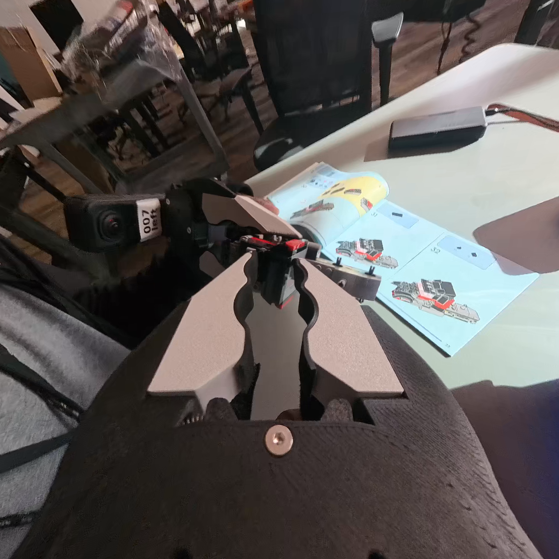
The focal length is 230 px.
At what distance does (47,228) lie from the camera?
123.1 centimetres

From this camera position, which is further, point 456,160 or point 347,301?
point 456,160

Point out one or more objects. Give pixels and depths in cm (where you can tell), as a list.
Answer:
- white tabletop (455, 360): 22.0 cm
- white table (454, 194): 31.7 cm
- cable (526, 116)
- dark chair (314, 75): 109.2 cm
- grey cloth (51, 362): 24.9 cm
- open light-blue instruction booklet (423, 290): 26.3 cm

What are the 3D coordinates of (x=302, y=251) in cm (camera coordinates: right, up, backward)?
(1.6, 2.0, -16.5)

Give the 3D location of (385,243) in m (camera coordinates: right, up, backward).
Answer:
(0.139, 0.047, -0.309)

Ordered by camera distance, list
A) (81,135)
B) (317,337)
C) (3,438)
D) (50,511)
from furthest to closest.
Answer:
(81,135)
(3,438)
(317,337)
(50,511)

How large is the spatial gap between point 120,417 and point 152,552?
2.9 cm

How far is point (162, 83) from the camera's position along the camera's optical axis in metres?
1.274

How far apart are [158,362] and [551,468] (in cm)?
27.5

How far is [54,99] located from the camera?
1.332m

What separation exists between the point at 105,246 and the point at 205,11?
4251 mm

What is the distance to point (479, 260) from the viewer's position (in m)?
0.261

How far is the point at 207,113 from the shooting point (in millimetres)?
3192

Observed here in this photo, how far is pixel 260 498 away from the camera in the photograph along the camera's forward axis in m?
0.043

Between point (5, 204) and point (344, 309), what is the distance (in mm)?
1686

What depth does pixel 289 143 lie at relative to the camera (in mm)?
1046

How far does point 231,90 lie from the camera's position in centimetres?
94.7

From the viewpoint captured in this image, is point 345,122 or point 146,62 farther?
point 146,62
